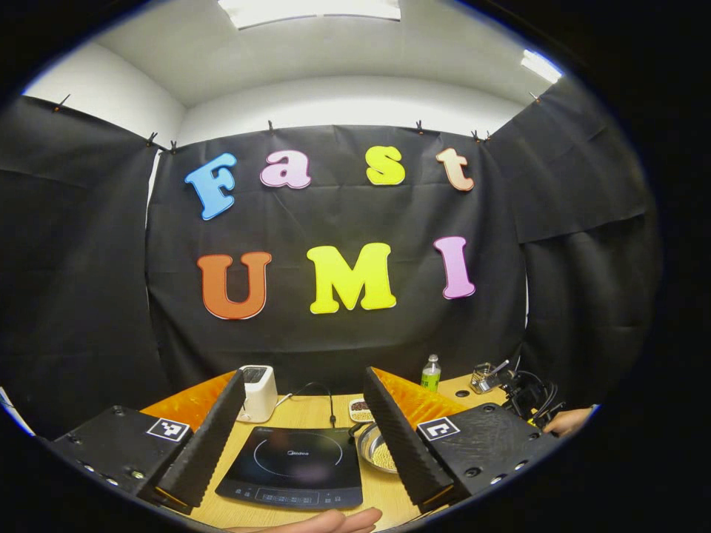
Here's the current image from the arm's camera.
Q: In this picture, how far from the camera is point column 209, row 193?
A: 0.848 m
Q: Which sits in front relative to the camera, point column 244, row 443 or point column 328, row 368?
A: point column 244, row 443
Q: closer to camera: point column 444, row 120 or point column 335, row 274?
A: point column 335, row 274
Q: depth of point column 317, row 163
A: 0.952 m
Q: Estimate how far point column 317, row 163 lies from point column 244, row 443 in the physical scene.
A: 1.173 m
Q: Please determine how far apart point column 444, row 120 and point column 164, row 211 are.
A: 1.704 m
